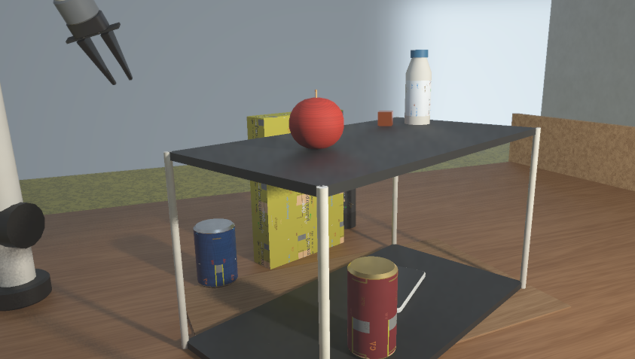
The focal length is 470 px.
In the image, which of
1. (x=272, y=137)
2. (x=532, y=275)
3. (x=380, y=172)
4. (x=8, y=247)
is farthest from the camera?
(x=532, y=275)

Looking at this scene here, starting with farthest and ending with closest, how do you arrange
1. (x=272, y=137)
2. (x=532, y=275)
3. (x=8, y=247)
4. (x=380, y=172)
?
(x=532, y=275) → (x=8, y=247) → (x=272, y=137) → (x=380, y=172)

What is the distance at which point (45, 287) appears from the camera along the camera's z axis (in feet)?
2.721

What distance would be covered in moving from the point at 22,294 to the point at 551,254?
0.998 meters

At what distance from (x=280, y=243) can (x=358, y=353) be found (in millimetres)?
359

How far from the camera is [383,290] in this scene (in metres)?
0.594

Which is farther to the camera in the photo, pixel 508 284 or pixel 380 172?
pixel 508 284

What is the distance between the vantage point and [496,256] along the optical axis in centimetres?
98.1

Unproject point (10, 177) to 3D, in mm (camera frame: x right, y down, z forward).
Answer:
(-502, -2, 775)

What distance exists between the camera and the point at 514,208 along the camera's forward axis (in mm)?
1294

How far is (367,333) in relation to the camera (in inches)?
23.96

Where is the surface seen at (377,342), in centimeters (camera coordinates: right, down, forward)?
(7.6, 20.9, 61.0)

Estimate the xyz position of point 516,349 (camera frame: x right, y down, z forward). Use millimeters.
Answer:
(278, 238, 662)

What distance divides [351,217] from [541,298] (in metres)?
0.476

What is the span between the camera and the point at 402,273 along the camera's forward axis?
85.7cm

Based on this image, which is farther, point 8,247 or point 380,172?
point 8,247

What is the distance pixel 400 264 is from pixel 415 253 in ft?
0.223

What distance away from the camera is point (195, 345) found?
0.661 m

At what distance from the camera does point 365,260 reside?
2.080 ft

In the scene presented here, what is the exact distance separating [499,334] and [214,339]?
41.6 centimetres

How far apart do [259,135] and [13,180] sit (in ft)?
1.360

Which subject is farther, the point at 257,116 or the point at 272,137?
the point at 257,116

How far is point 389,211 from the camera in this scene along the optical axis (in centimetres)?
129.3
